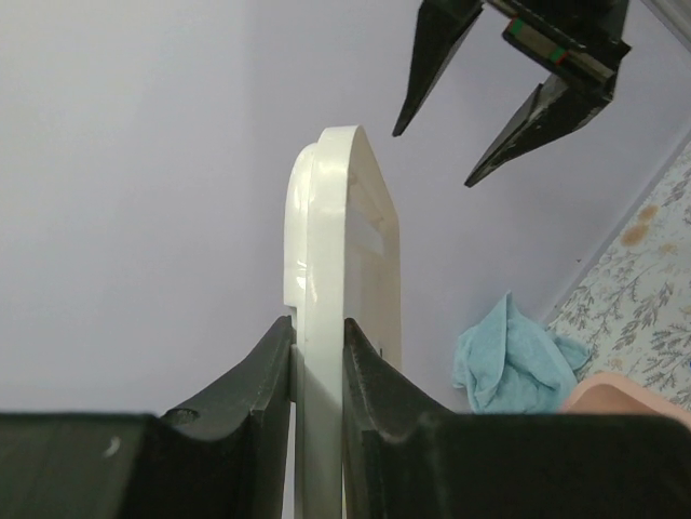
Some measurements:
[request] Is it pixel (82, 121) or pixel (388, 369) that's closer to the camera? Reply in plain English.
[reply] Checking pixel (82, 121) against pixel (388, 369), the one with less depth is pixel (388, 369).
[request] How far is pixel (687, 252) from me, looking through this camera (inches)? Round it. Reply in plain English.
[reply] Relative to the camera, pixel (687, 252) sits at a depth of 24 inches.
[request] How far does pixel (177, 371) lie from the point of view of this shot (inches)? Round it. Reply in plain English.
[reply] Along the camera's viewing axis, pixel (177, 371) is 26 inches out.
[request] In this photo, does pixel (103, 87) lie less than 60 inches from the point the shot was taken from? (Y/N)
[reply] Y.
